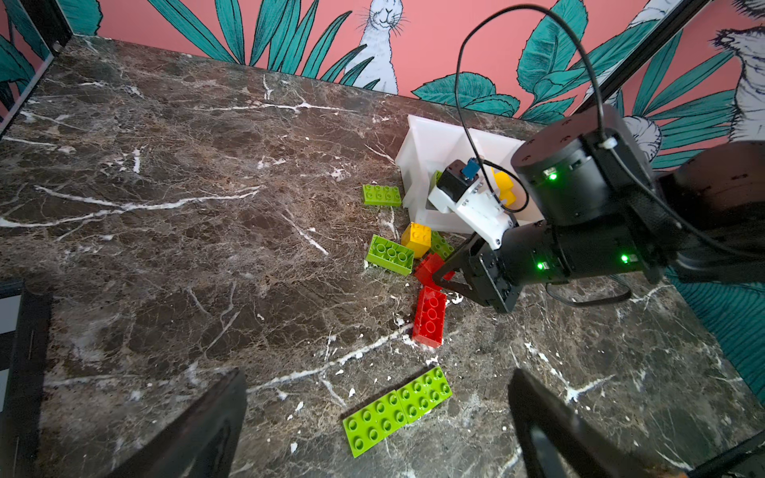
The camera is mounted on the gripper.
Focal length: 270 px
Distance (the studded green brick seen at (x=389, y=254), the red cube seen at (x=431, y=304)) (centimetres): 8.4
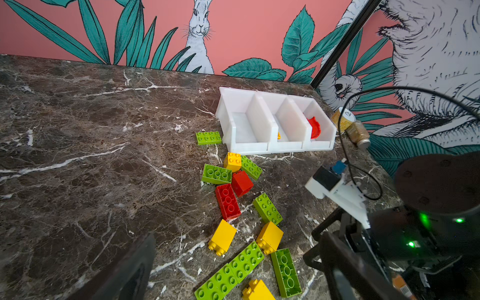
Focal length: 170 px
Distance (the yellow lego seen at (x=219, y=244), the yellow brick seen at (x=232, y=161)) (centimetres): 15.6
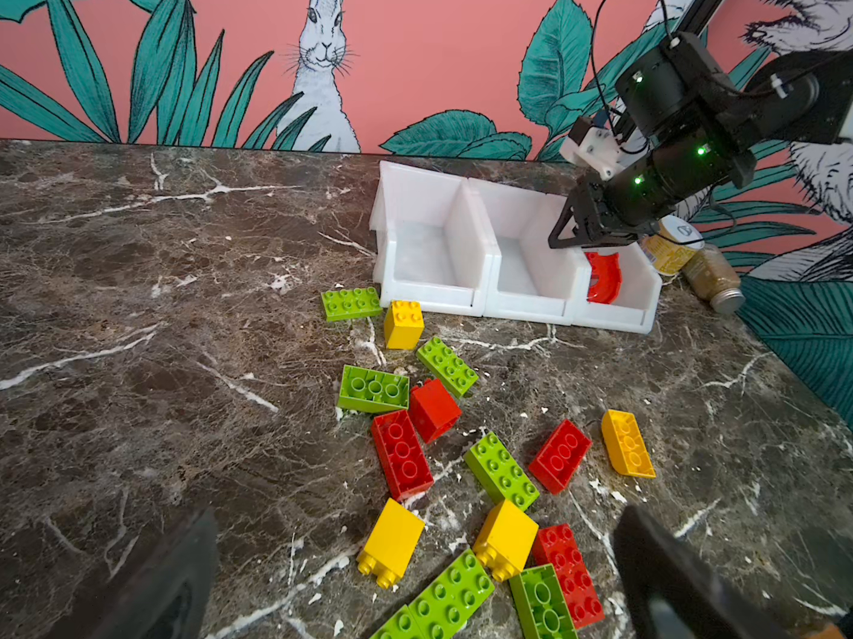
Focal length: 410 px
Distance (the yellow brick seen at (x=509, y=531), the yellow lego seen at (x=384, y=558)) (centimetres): 10.3
